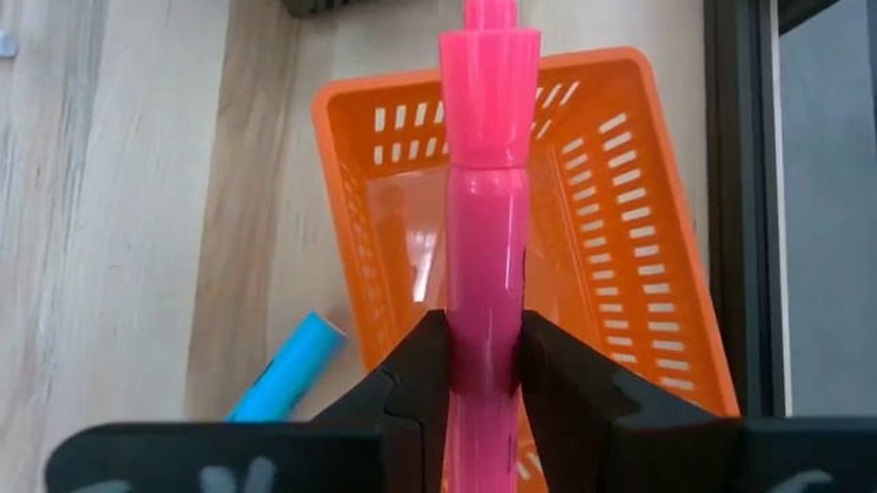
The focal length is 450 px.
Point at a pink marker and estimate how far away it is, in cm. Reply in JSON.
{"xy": [488, 52], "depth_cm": 7.7}
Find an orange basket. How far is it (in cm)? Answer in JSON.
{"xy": [617, 286], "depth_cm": 17.6}
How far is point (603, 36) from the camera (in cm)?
21.4
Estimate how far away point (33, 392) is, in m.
0.154
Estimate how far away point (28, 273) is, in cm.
15.7
